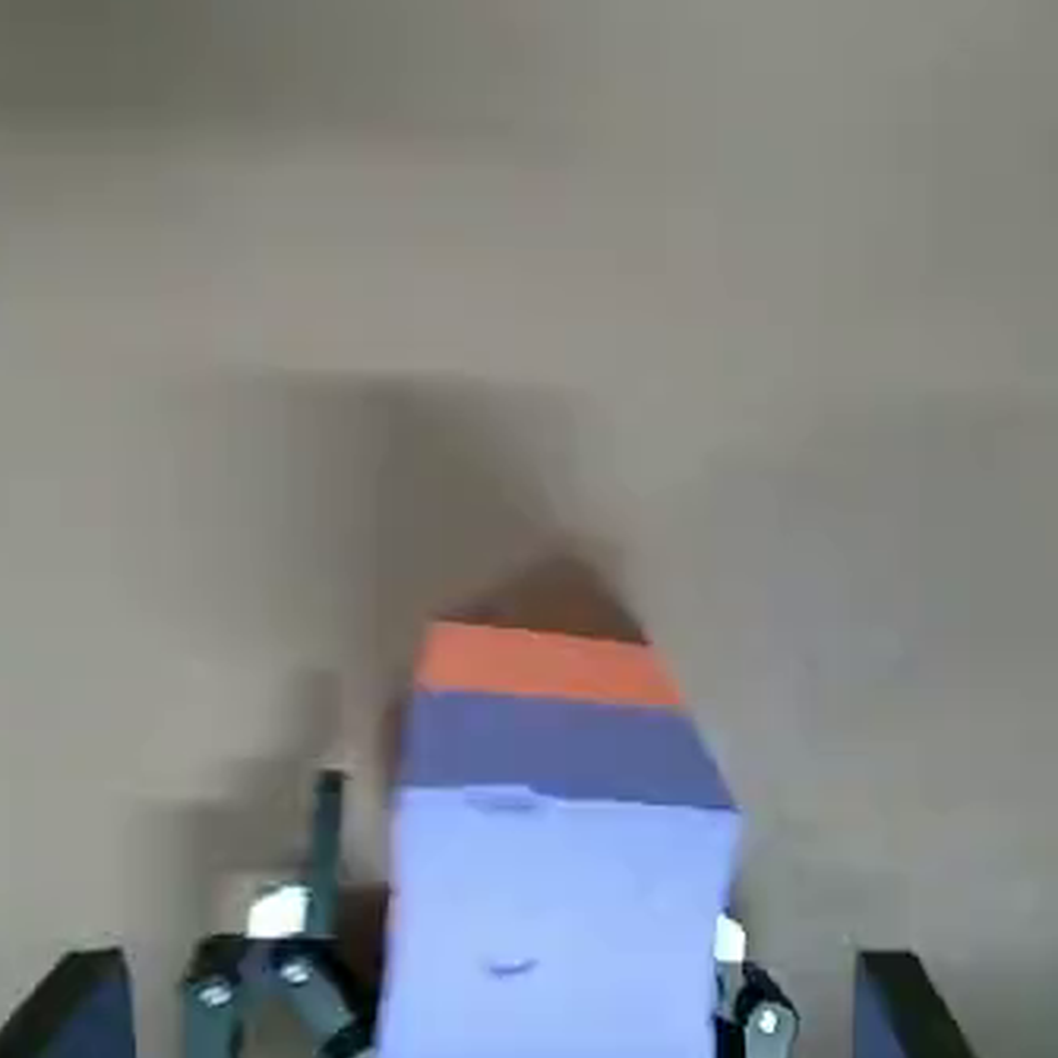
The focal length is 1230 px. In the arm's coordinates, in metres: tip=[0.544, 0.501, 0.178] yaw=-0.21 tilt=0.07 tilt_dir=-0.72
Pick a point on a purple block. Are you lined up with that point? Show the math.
Purple block: at (570, 829)
Where the gripper would land: (500, 834)
Error right in the picture ≈ 0.011 m
Error up in the picture ≈ 0.000 m
Picture right, in the arm's axes = (cos(yaw), sin(yaw)) = (cos(-0.21), sin(-0.21)) = (0.978, -0.208)
Picture up, in the arm's axes = (-sin(yaw), cos(yaw)) = (0.208, 0.978)
Move = error right * picture right + error up * picture up = 0.011 * (0.978, -0.208) + 0.000 * (0.208, 0.978) = (0.011, -0.002) m
New position = tip + move = (0.544, 0.501) + (0.011, -0.002) = (0.555, 0.499) m
Length of the move = sqrt(0.011^2 + (-0.002)^2) = 0.011 m
Lined up (within 0.02 m)? 0.011 < 0.02, so yes
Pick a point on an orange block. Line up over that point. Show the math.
Orange block: at (491, 661)
Where the gripper would land: (500, 834)
Error right in the picture ≈ -0.002 m
Error up in the picture ≈ 0.006 m
Picture right, in the arm's axes = (cos(yaw), sin(yaw)) = (cos(-0.21), sin(-0.21)) = (0.978, -0.208)
Picture up, in the arm's axes = (-sin(yaw), cos(yaw)) = (0.208, 0.978)
Move = error right * picture right + error up * picture up = -0.002 * (0.978, -0.208) + 0.006 * (0.208, 0.978) = (-0.001, 0.006) m
New position = tip + move = (0.544, 0.501) + (-0.001, 0.006) = (0.543, 0.507) m
Length of the move = sqrt((-0.001)^2 + 0.006^2) = 0.006 m
Lined up before the move (within 0.02 m)? 0.006 < 0.02, so yes
